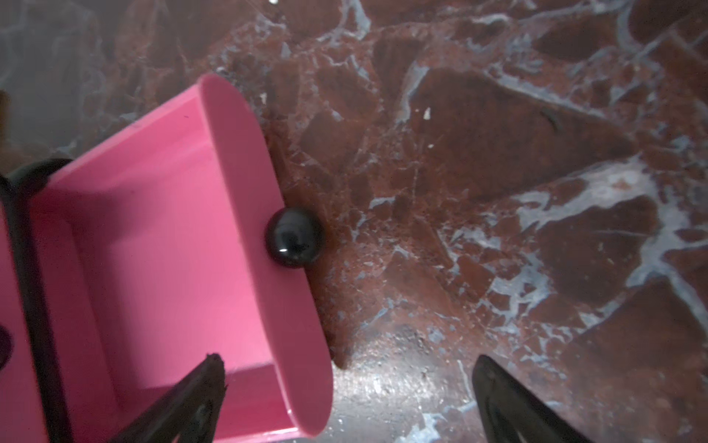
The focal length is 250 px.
hand move to the black knob at (x=293, y=231): 0.03 metres to the left; 0.03 metres up; 0.04 metres forward.
